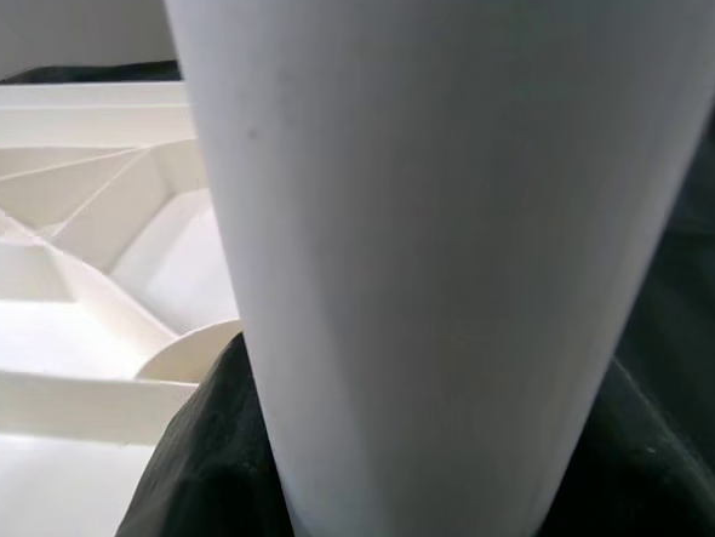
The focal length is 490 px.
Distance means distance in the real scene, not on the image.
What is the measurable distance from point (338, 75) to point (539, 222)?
0.077 feet

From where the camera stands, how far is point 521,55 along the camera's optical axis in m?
0.040

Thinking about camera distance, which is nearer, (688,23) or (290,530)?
(688,23)

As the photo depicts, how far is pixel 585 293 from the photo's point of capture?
0.054 meters

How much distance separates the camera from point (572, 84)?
0.137ft

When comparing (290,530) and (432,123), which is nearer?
(432,123)

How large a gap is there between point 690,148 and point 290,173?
1.65 inches

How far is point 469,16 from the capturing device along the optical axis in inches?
1.55

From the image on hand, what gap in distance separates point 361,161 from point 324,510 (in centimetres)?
4.1

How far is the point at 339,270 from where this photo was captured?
5.1 centimetres

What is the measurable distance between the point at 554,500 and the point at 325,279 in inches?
1.60

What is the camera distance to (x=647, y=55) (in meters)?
0.041

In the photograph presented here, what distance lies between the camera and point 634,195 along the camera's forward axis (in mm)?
49

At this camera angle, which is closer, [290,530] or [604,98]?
[604,98]

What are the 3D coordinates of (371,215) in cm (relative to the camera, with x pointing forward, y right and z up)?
(4.8, 0.1, 0.5)

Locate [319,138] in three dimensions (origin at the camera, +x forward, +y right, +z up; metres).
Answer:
(0.045, -0.004, 0.012)

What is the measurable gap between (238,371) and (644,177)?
0.054m

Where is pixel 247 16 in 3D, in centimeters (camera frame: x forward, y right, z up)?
(4.2, -0.9, 2.2)

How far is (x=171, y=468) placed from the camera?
0.057 meters

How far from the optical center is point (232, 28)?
0.043 meters
